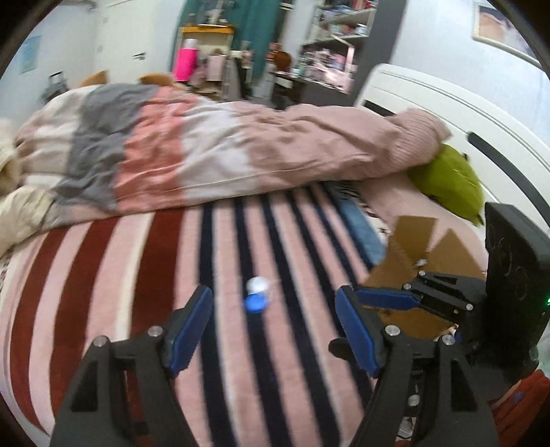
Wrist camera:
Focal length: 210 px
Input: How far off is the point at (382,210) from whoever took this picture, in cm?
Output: I'd estimate 55.7 cm.
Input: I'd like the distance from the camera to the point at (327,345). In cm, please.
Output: Roughly 28.1 cm.
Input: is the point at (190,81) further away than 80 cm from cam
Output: Yes.
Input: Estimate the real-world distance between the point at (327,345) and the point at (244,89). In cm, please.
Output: Roughly 204.4 cm in a straight line.
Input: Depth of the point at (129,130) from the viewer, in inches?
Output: About 15.1 in from the camera.
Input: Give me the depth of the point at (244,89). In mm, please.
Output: I'd say 1620 mm.
